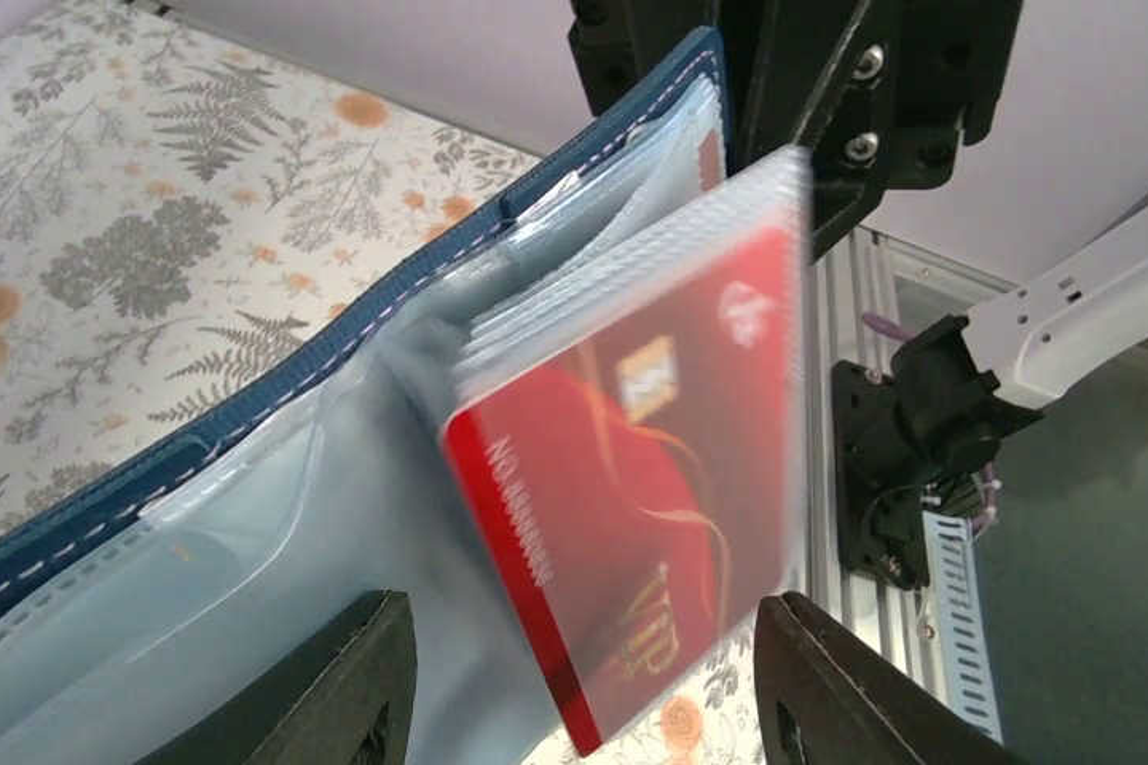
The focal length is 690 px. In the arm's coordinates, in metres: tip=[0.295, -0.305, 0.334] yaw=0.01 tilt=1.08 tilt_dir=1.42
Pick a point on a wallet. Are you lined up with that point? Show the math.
Wallet: pixel (141, 636)
Where the gripper would land, going straight down: (566, 650)
Error right in the image ≈ -0.053 m
Error up in the image ≈ -0.005 m, ignoring height (the point only appears above the landing spot because of the viewpoint)
Image right, in the arm's axes = (cos(yaw), sin(yaw)) = (cos(0.01), sin(0.01)) = (1.000, 0.010)
Image up, in the arm's axes = (-sin(yaw), cos(yaw)) = (-0.010, 1.000)
Move = error right × image right + error up × image up = -0.053 × (1.000, 0.010) + (-0.005) × (-0.010, 1.000) = (-0.053, -0.006) m
Target = tip + move = (0.295, -0.305) + (-0.053, -0.006) = (0.242, -0.311) m
Length of the move = √((-0.053)² + (-0.006)²) = 0.053 m
Lined up (within 0.02 m)? 0.053 ≥ 0.02, so no
